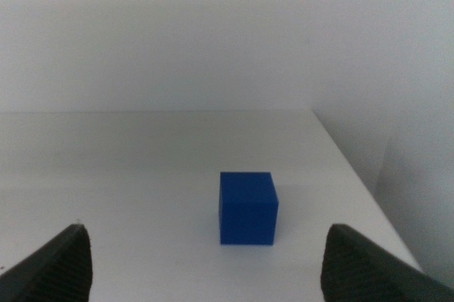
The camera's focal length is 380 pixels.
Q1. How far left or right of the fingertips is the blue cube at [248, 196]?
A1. 4.7cm to the right

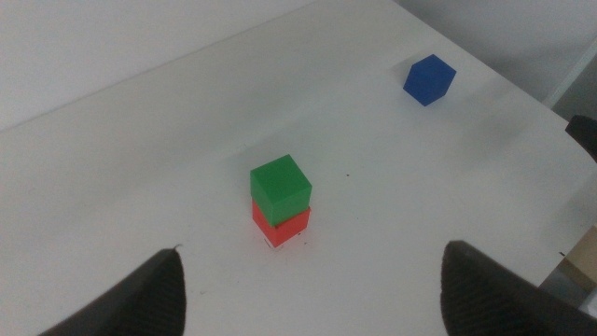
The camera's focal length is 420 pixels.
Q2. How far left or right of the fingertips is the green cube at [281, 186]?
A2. 2.2cm to the left

